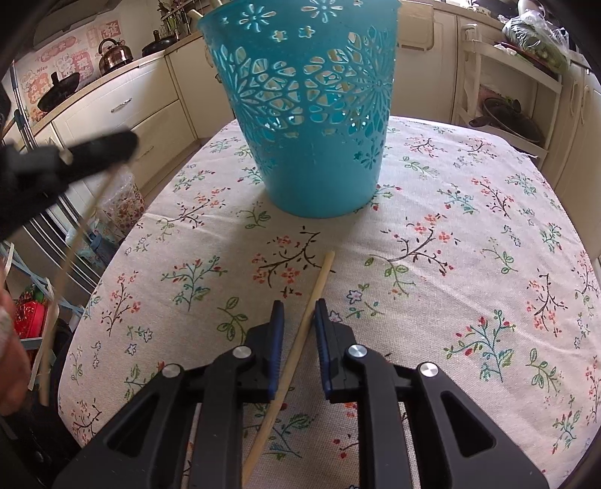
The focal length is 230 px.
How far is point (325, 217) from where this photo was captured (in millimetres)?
174

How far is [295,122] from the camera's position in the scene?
11.2cm

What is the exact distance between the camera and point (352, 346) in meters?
0.08

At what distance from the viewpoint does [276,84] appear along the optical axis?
0.307 feet

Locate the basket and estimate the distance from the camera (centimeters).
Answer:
(311, 169), 13.9 centimeters

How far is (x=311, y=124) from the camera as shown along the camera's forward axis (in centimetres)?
11.2

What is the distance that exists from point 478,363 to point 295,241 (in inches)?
5.71

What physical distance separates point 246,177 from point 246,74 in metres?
0.14

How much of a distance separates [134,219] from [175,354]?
0.96 m

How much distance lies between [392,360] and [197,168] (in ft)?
0.94

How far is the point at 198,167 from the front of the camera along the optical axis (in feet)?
0.85

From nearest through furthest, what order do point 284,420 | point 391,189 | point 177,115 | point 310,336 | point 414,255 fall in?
1. point 284,420
2. point 310,336
3. point 414,255
4. point 391,189
5. point 177,115

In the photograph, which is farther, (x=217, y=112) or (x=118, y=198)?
(x=217, y=112)

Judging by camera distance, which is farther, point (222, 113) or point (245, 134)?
point (222, 113)

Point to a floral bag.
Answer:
(124,203)

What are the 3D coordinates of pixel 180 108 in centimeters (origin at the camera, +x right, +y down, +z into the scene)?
(-74.3, -89.2, 109.2)

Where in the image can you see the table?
(469, 225)

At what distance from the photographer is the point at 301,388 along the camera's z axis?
0.335 ft

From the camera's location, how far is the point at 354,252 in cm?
15.1

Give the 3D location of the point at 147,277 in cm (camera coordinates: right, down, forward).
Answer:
(-12.6, 2.1, 16.1)
